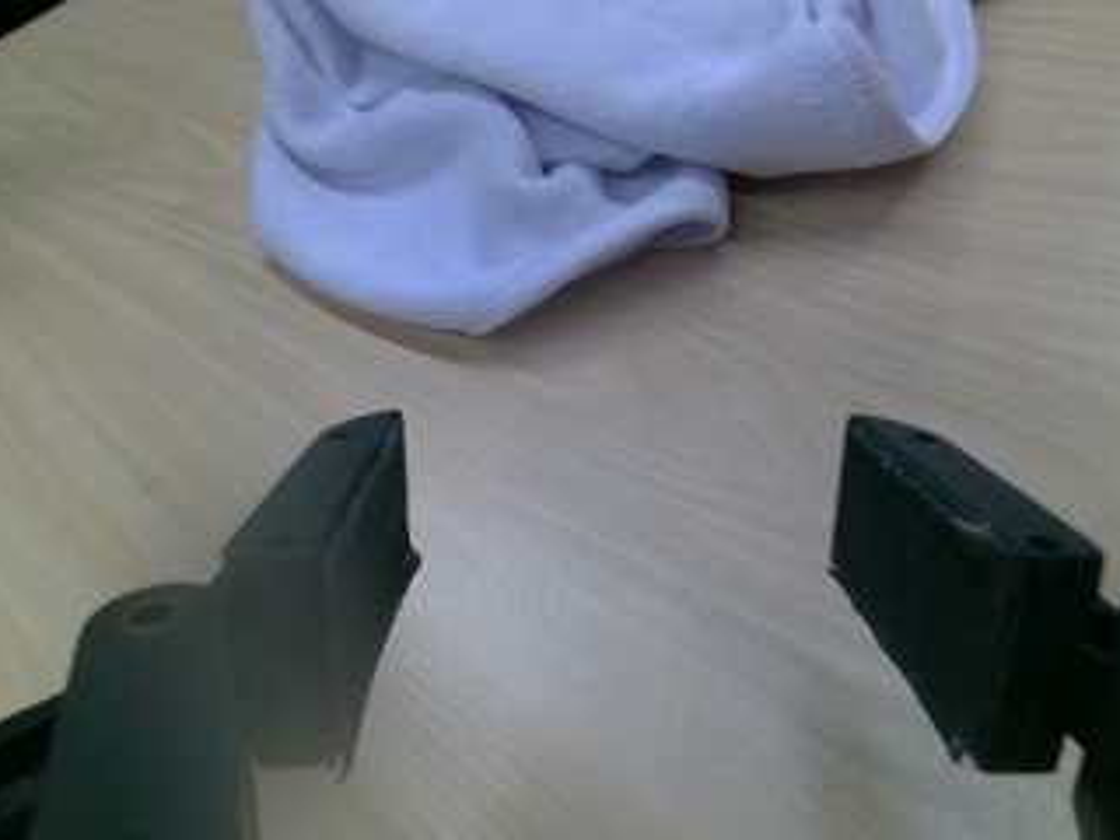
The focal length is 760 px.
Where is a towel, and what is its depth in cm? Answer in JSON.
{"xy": [603, 120], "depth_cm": 20.1}
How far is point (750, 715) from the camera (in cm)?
13.6
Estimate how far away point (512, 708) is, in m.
0.146
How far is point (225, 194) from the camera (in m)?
0.284
